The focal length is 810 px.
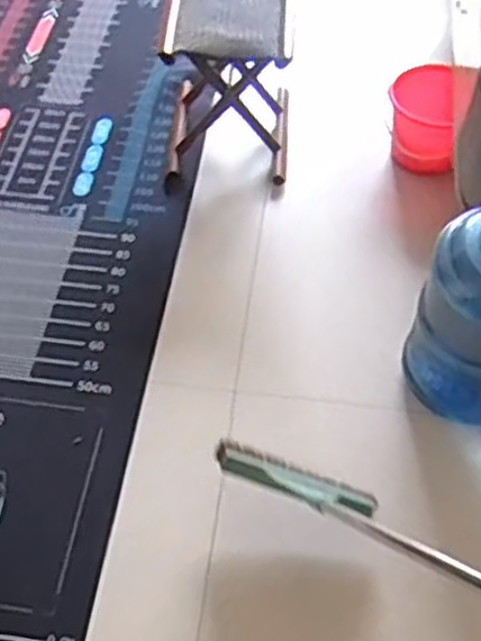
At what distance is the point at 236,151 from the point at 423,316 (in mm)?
671

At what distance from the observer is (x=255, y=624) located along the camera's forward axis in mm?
1314

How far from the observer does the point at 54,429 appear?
151.4cm

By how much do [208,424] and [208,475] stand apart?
0.109 metres

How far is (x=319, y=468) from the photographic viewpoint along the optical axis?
1.485m

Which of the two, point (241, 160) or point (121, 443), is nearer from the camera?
point (121, 443)

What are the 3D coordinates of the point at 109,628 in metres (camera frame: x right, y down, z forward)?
(-0.217, 0.508, 1.309)

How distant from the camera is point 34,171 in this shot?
1896 mm

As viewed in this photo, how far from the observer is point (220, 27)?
1690 mm

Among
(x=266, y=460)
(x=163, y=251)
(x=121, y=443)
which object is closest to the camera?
(x=266, y=460)

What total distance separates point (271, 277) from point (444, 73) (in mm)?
591

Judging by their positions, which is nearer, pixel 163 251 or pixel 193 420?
pixel 193 420

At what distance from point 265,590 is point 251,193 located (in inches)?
35.38

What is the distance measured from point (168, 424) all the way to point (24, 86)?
3.373ft

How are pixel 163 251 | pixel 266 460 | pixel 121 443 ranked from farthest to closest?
pixel 163 251
pixel 121 443
pixel 266 460

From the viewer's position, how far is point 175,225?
5.913 ft

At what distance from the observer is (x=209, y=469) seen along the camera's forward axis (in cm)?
150.1

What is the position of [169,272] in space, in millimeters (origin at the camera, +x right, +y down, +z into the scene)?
(-154, -102, 1743)

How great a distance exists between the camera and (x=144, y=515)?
4.707 ft

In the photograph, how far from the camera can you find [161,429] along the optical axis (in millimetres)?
1547

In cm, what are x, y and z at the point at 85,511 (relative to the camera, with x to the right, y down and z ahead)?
(-27.9, 34.4, 143.8)

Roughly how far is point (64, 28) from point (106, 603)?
155.0cm

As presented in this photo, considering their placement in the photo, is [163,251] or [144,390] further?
[163,251]
